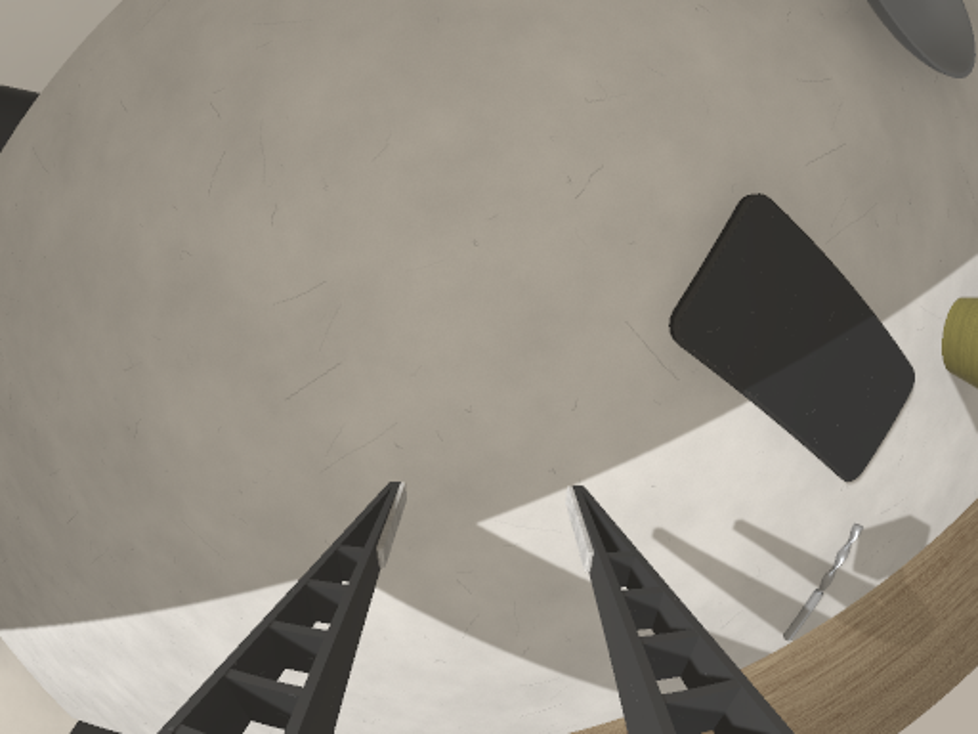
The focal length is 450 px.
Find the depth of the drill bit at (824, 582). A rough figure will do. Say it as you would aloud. twenty centimetres
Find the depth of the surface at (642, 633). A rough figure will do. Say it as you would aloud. twenty-two centimetres
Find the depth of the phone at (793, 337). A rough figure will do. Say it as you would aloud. sixteen centimetres
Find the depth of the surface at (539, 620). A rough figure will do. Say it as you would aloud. twenty-one centimetres
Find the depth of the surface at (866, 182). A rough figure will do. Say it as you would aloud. fifteen centimetres
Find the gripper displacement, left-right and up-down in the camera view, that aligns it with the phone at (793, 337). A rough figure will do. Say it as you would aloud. thirteen centimetres right / three centimetres up
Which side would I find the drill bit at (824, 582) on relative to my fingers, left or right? right
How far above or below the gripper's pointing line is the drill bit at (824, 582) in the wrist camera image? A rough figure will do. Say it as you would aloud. thirteen centimetres down
